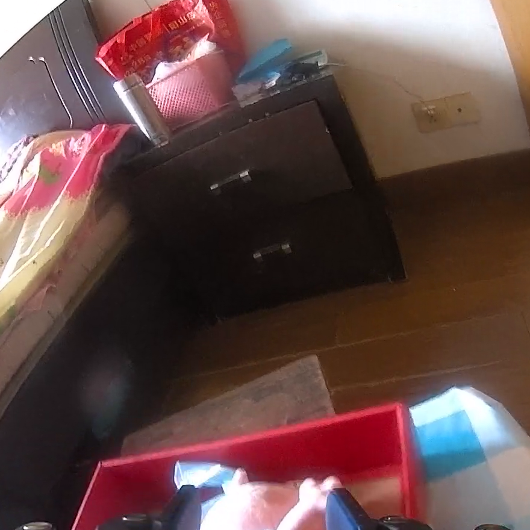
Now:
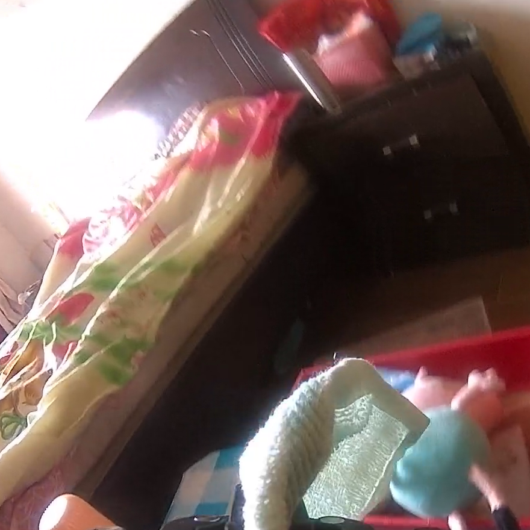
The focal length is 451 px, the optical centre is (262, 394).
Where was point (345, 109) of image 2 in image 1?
[174, 142]
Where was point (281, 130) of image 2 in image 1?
[102, 168]
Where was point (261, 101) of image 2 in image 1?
[86, 135]
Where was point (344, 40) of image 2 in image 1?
[182, 67]
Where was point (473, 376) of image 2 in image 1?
[307, 488]
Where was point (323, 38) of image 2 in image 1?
[161, 66]
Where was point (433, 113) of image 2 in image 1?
[269, 144]
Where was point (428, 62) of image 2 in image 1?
[269, 88]
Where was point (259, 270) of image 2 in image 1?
[69, 327]
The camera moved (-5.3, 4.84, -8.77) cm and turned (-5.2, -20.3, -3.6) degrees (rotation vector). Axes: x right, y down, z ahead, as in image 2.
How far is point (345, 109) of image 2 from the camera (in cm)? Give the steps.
In image 1: (174, 142)
Lens distortion: too large to triangulate
Estimated depth ≈ 86.4 cm
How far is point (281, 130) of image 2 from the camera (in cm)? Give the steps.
In image 1: (102, 168)
Lens distortion: too large to triangulate
Estimated depth ≈ 95.8 cm
